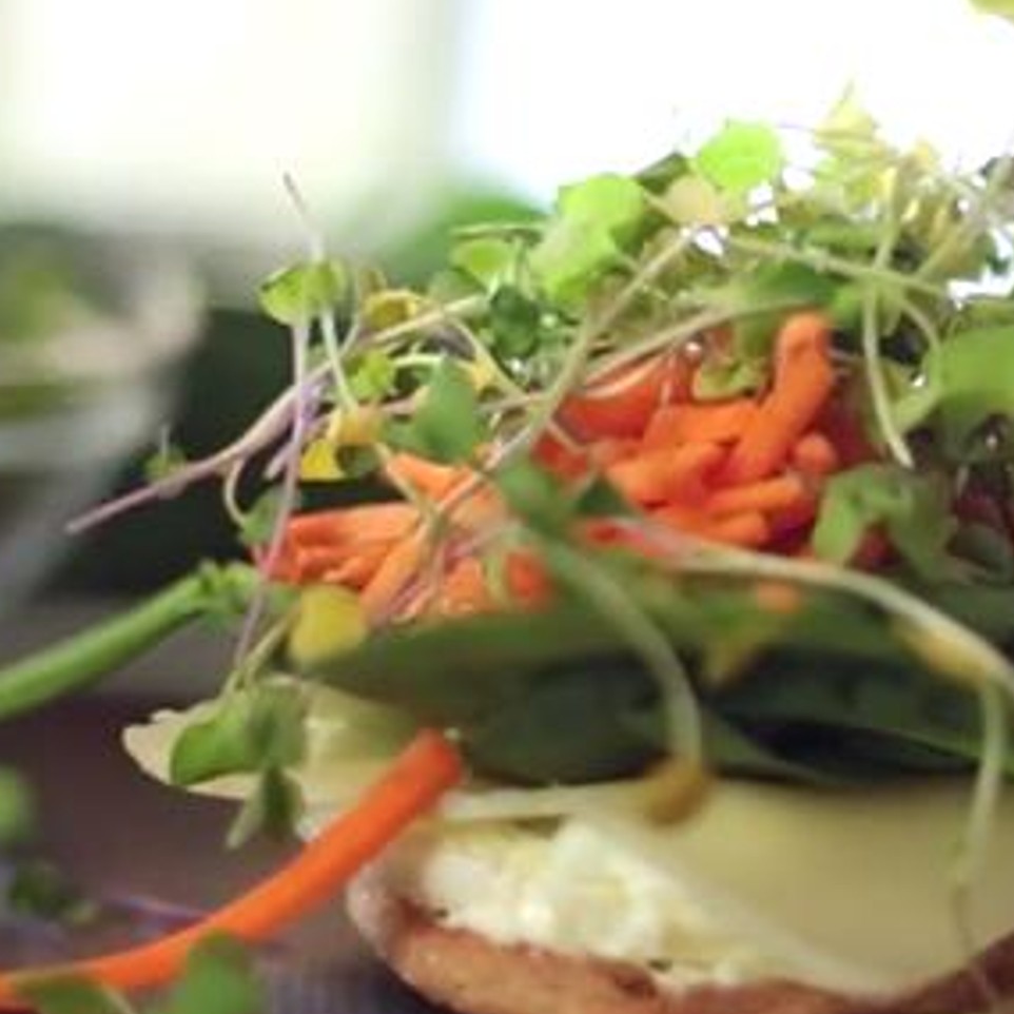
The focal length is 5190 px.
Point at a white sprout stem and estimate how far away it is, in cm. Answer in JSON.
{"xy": [909, 615], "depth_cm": 56.8}
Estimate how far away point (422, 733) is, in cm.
61.4
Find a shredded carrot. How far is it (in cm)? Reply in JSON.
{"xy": [785, 398], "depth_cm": 61.3}
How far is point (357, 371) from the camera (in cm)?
65.6
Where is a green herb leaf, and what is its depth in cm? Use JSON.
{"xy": [891, 513], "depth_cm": 59.7}
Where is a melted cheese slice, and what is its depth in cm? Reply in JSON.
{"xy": [735, 858], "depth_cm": 59.2}
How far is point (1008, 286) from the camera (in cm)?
64.8
